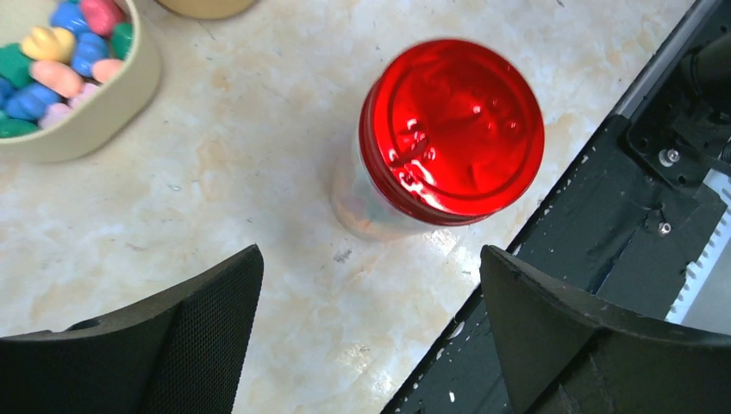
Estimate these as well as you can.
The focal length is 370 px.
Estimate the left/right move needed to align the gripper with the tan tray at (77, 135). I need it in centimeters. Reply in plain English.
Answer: Close to 14.5cm to the left.
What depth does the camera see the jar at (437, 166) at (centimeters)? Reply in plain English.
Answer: 11.8cm.
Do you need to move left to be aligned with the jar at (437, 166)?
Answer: no
